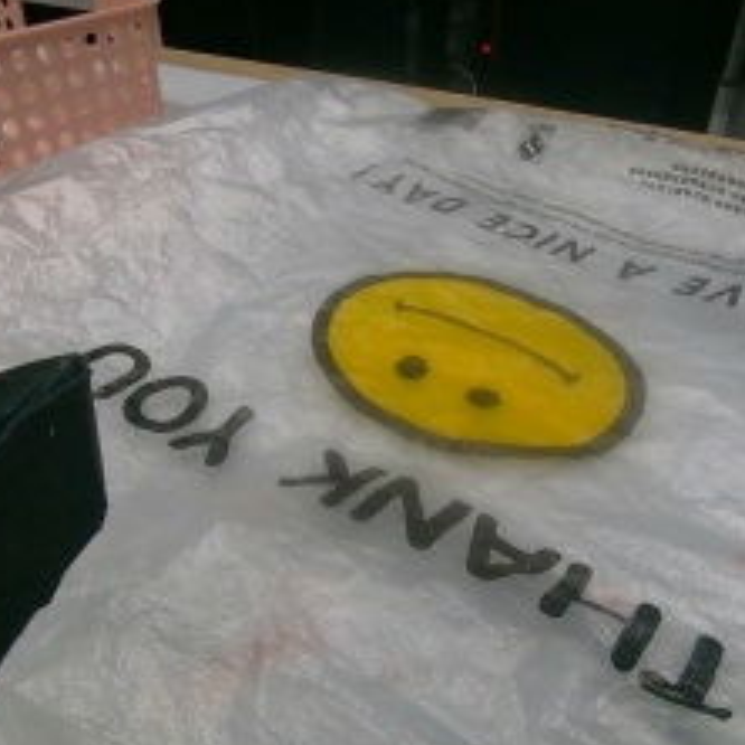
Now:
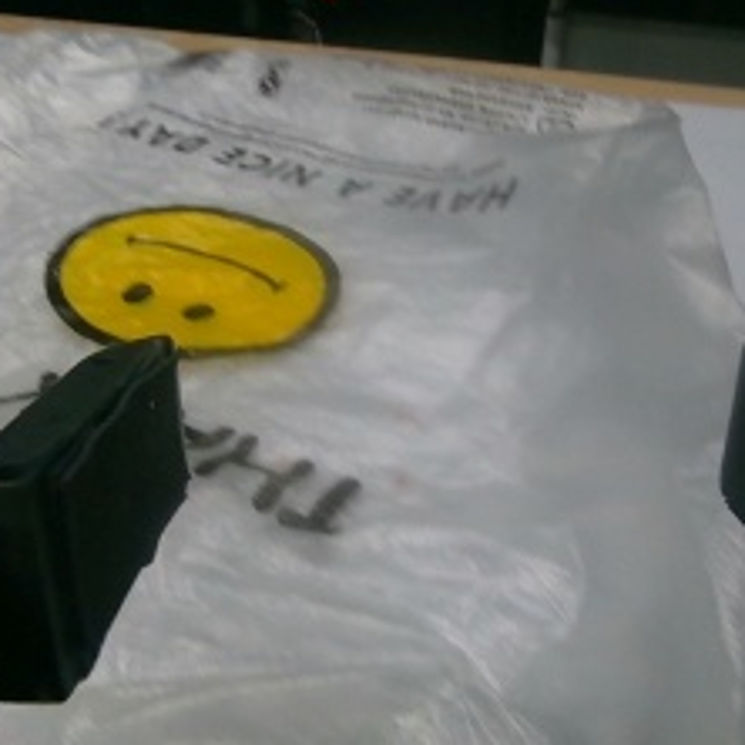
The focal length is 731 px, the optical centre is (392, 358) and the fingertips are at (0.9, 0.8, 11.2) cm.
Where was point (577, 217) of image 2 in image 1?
out of view
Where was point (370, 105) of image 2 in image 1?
[650, 181]
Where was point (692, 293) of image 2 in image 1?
out of view
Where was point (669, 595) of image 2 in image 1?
out of view
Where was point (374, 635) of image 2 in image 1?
out of view
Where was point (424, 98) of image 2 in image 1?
[714, 179]
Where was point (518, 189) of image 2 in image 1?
out of view
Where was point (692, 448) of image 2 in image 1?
out of view
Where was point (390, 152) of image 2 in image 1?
[673, 235]
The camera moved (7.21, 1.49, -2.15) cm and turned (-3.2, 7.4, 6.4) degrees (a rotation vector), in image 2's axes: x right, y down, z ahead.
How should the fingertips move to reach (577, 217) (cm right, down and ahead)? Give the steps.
Same point in image 1: out of view, so can't triangulate
Estimated depth ≈ 27.4 cm
Right of the camera = (x - centre x) * depth / focal length = (577 - 392) * 27.4 / 731 = 6.9 cm
Down from the camera = (y - centre y) * depth / focal length = (217 - 358) * 27.4 / 731 = -5.3 cm
From the fingertips = (right, down, depth) - fingertips = (6.9, -5.3, 27.4) - (0.9, 0.8, 11.2) = (6.0, -6.1, 16.2) cm
Would closing now pinch that exact spot? no
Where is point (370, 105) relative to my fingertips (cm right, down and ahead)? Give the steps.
Same point in image 1: (650, 181)
Lens distortion: small
With the camera's turn undone = (650, 181) rotated by (3.2, -7.4, -6.4) degrees = (528, 122)
Parallax in x = 528 - 370 = 158 px
Pixels from centre = 528 - 392 = 136 px
Depth = (focal length * move right - pixels from centre * move ahead) / parallax = (731 * 7.21 - 136 * (-2.15)) / 158 = (5270.51 - (-292.4)) / 158 = 5562.91 / 158 = 35.2 cm
Right of the camera = (x - centre x) * depth / focal length = (370 - 392) * 35.2 / 731 = -1.1 cm
Down from the camera = (y - centre y) * depth / focal length = (105 - 358) * 35.2 / 731 = -12.2 cm
From the fingertips = (right, down, depth) - fingertips = (-1.1, -12.2, 35.2) - (0.9, 0.8, 11.2) = (-2.0, -13.0, 24.0) cm
Would closing now pinch that exact spot? no
